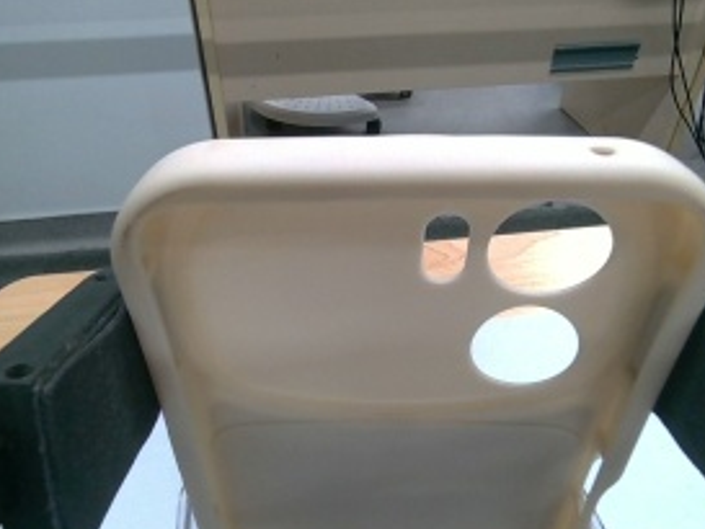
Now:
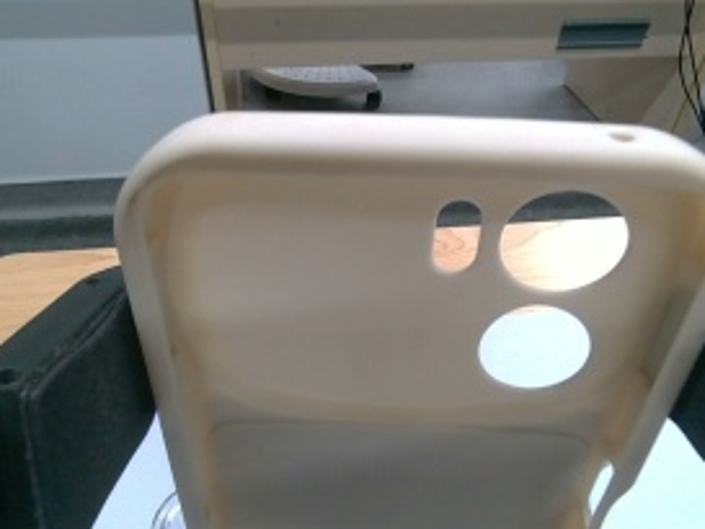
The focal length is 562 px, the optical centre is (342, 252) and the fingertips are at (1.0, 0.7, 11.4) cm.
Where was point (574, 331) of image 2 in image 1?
[563, 329]
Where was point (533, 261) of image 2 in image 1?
[531, 269]
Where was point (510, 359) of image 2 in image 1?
[501, 358]
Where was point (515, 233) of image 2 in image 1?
[513, 243]
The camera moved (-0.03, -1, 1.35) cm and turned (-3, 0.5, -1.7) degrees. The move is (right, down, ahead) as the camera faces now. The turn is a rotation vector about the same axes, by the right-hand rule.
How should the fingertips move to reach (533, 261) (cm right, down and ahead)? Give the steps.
Same point in image 1: (531, 269)
Lens distortion: small
Corrected for the turn = (531, 269) rotated by (3, -0.5, 1.7) degrees = (525, 245)
Shift in y = 245 − 261 = -16 px
Pixels from centre = 245 − 252 = -7 px
Depth = (focal length × move down − pixels from centre × move ahead) ÷ shift = (562 × (-1) − (-7) × 1.35) ÷ (-16) = (-562 − (-9.45)) ÷ (-16) = -552.55 ÷ (-16) = 34.5 cm
Right of the camera = (x − centre x) × depth ÷ focal length = (533 − 342) × 34.5 ÷ 562 = 11.7 cm
Down from the camera = (y − centre y) × depth ÷ focal length = (261 − 252) × 34.5 ÷ 562 = 0.6 cm
From the fingertips = (right, down, depth) − fingertips = (11.7, 0.6, 34.5) − (1.0, 0.7, 11.4) = (10.7, -0.1, 23.1) cm
Is that point where the fingertips would close? no
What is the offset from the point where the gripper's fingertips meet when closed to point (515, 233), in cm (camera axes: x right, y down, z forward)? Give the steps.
Same point in image 1: (513, 243)
Lens distortion: small
Corrected for the turn = (513, 243) rotated by (3, -0.5, 1.7) degrees = (509, 219)
Shift in y = 219 − 233 = -14 px
Pixels from centre = 219 − 252 = -33 px
Depth = (focal length × move down − pixels from centre × move ahead) ÷ shift = (562 × (-1) − (-33) × 1.35) ÷ (-14) = (-562 − (-44.55)) ÷ (-14) = -517.45 ÷ (-14) = 37.0 cm
Right of the camera = (x − centre x) × depth ÷ focal length = (515 − 342) × 37.0 ÷ 562 = 11.4 cm
Down from the camera = (y − centre y) × depth ÷ focal length = (233 − 252) × 37.0 ÷ 562 = -1.3 cm
From the fingertips = (right, down, depth) − fingertips = (11.4, -1.3, 37.0) − (1.0, 0.7, 11.4) = (10.4, -2.0, 25.6) cm
Is that point where the fingertips would close? no
